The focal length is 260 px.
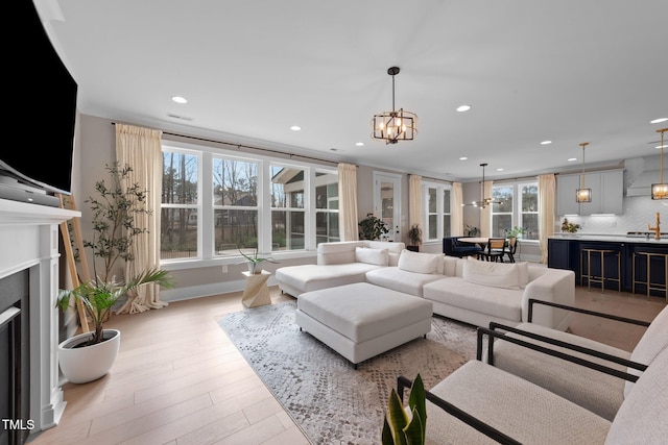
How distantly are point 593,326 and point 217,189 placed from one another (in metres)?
5.43

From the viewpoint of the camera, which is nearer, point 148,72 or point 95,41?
point 95,41

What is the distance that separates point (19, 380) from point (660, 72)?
545 cm

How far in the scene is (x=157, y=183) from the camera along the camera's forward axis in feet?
12.3

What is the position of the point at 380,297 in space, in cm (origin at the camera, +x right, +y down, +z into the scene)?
(47, 75, 262)

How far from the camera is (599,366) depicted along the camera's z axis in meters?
1.21

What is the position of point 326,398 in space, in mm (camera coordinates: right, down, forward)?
(-54, 1210, 1794)

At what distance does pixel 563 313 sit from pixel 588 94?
2480 mm

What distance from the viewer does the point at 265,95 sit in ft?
9.93

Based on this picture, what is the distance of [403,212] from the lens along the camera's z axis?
7.29m

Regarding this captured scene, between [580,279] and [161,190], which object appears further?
[580,279]

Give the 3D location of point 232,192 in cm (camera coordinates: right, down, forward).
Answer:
(-180, -54, 464)

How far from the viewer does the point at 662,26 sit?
1936mm

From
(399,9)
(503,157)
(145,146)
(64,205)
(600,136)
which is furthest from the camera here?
(503,157)

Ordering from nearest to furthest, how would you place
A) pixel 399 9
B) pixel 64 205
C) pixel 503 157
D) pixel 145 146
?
pixel 399 9
pixel 64 205
pixel 145 146
pixel 503 157

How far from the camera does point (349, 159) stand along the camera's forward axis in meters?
6.09

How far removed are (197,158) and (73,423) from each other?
142 inches

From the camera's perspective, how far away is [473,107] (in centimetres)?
340

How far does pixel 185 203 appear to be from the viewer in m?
4.21

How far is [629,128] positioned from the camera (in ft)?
13.5

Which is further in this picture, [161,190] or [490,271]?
[161,190]

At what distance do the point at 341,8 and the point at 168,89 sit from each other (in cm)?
217

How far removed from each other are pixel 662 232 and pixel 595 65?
19.8ft
